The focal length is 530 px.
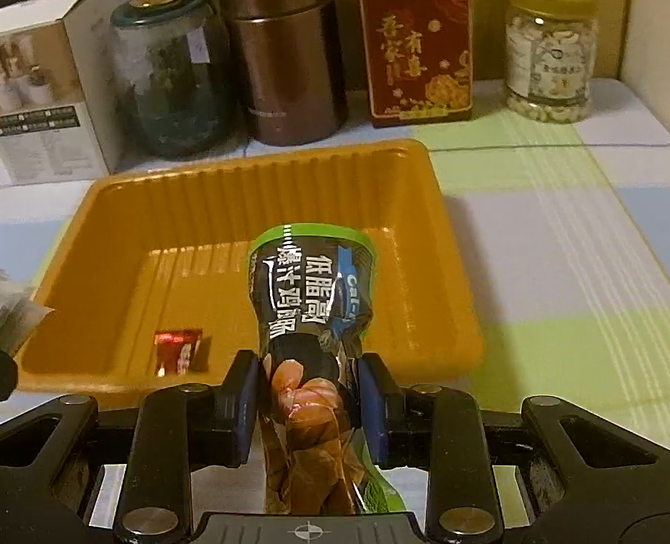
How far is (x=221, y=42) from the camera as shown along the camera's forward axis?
49.1cm

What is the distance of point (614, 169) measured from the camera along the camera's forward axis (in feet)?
1.508

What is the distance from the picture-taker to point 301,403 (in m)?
0.126

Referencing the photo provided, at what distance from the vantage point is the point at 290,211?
1.383 feet

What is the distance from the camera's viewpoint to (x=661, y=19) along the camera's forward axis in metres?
0.468

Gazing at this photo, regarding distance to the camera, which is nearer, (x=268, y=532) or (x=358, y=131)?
(x=268, y=532)

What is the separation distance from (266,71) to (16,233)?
298 millimetres

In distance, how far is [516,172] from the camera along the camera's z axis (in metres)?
0.468

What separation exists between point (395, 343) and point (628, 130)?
1.217ft

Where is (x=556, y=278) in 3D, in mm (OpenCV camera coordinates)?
(162, 7, 372)

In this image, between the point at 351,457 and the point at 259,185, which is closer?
the point at 351,457

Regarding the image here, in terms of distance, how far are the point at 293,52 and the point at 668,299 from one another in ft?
1.269

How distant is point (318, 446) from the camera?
123 mm

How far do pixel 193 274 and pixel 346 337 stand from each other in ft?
0.953

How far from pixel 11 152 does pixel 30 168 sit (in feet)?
0.094

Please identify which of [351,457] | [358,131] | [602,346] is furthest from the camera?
[358,131]

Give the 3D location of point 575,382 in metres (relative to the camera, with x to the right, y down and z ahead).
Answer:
(0.150, 0.070, 0.310)

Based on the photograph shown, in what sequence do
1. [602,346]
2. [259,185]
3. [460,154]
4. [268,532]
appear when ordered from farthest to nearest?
[460,154] → [259,185] → [602,346] → [268,532]

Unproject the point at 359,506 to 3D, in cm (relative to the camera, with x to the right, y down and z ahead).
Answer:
(0.6, 5.4, 11.7)

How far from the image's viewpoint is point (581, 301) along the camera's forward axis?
355mm

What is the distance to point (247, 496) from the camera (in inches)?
11.07

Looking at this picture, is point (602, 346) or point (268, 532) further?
point (602, 346)

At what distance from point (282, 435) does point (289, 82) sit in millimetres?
431
